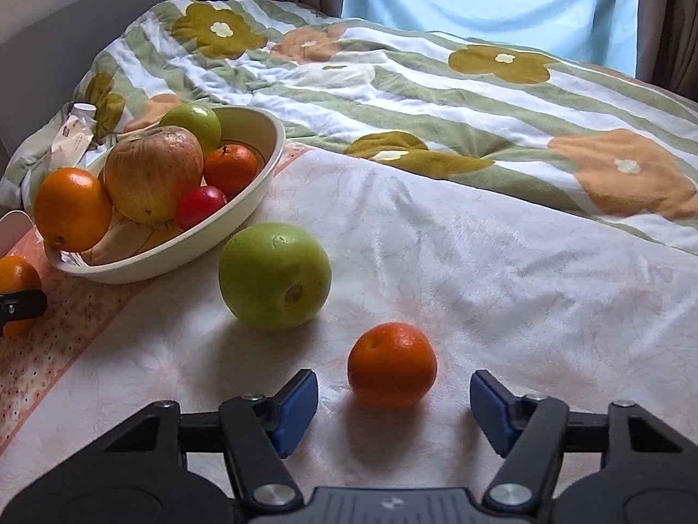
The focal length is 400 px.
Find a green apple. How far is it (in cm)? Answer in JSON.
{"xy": [273, 269], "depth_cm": 16.7}
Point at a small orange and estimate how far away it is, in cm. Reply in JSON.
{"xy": [392, 361], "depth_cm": 15.2}
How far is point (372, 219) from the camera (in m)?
0.245
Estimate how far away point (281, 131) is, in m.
0.263
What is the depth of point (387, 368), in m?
0.152
